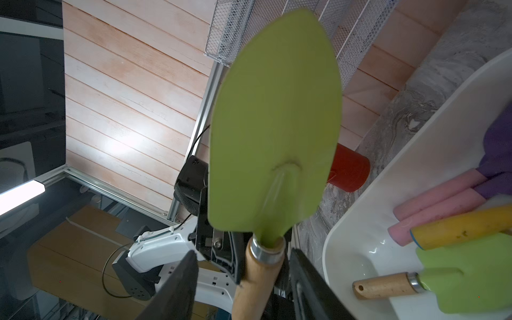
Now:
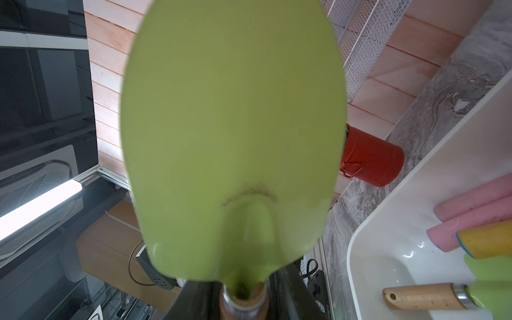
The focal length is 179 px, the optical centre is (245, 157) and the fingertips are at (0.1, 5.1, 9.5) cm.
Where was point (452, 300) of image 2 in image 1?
[407, 286]
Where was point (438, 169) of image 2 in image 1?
[396, 176]
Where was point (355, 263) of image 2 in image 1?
[329, 260]
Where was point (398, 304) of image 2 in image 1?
[365, 294]
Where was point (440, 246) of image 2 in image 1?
[398, 241]
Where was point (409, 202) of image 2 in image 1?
[374, 205]
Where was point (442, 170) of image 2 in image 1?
[399, 177]
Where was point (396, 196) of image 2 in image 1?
[365, 199]
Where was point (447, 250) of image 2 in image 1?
[403, 244]
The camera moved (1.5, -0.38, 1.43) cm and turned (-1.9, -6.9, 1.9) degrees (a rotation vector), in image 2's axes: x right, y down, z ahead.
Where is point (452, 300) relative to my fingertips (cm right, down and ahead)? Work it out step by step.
Match in image 1: (407, 286)
Lens distortion: small
Corrected for the turn = (407, 286) rotated by (1.9, 6.9, -1.9) degrees = (451, 287)
Shift in y = 287 − 300 = -13 px
Pixels from centre = 287 − 157 = 130 px
Depth = (focal length × move down − pixels from centre × move ahead) ÷ shift = (179 × (-0.38) − 130 × 1.43) ÷ (-13) = (-68.02 − 185.9) ÷ (-13) = -253.92 ÷ (-13) = 19.5 cm
Right of the camera ≈ 22.6 cm
Down from the camera ≈ 14.5 cm
From the fingertips = (right, down, depth) − fingertips = (22.6, 14.5, 19.5) − (0.1, 5.1, 9.5) = (22.5, 9.4, 10.0) cm
If I closed now, would that point be between the fingertips? no
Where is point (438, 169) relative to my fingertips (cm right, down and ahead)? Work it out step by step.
Match in image 1: (396, 176)
Lens distortion: small
Corrected for the turn = (396, 176) rotated by (1.9, 6.9, -1.9) degrees = (437, 166)
Shift in y = 166 − 169 = -3 px, too small to triangulate
Depth by eye ≈ 21.4 cm
Right of the camera ≈ 23.2 cm
Down from the camera ≈ 1.3 cm
From the fingertips = (right, down, depth) − fingertips = (23.2, 1.3, 21.4) − (0.1, 5.1, 9.5) = (23.1, -3.8, 11.9) cm
If I closed now, would that point be between the fingertips? no
